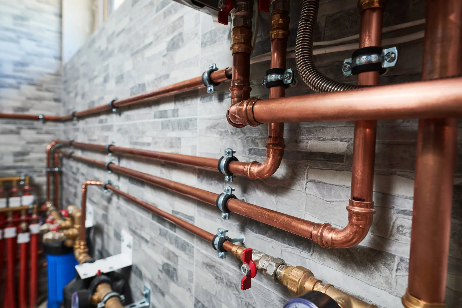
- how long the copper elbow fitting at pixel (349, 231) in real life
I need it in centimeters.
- 7.5 centimeters.
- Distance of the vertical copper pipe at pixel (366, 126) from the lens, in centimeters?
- 34.0 centimeters.
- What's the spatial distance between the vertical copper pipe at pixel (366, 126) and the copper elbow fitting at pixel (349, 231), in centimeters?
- 12.1 centimeters.
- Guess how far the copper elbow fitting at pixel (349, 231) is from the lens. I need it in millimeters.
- 346 millimeters.
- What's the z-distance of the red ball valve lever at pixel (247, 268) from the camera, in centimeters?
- 46.5 centimeters.
